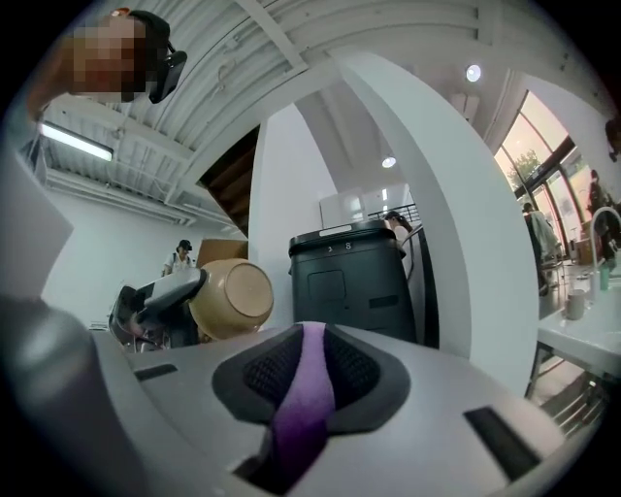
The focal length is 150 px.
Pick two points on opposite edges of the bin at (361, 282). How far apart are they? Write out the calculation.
Actual span: about 51.0 cm
Opposite edges: (292, 292), (407, 279)
Span in the image = sqrt((407 - 292)^2 + (292 - 279)^2) = 116 px
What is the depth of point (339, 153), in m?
4.141
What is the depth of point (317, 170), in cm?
211.6
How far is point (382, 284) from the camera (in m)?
0.536
